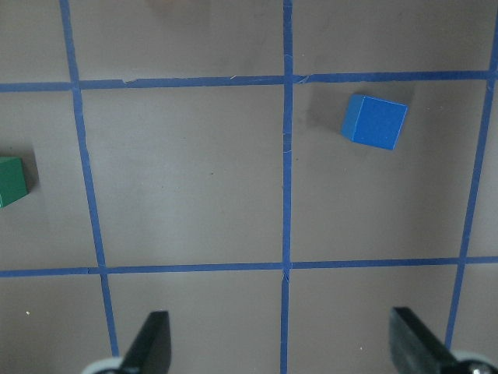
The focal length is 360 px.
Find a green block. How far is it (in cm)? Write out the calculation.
Location: (12, 183)
Endpoints: (14, 157), (14, 201)
Apparent size = 201 − 157 = 44 px
Actual size ≈ 5.2 cm
Depth = focal length × actual size ÷ apparent size = 360 × 5.2 ÷ 44 = 42.5 cm
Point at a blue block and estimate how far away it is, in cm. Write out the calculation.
Location: (372, 122)
Endpoints: (345, 115), (401, 128)
Apparent size = √((401 − 345)² + (128 − 115)²) = 57 px
Actual size ≈ 6.2 cm
Depth = focal length × actual size ÷ apparent size = 360 × 6.2 ÷ 57 = 39.2 cm
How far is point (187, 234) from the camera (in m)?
0.472
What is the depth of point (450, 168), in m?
0.450
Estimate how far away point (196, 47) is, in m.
0.406
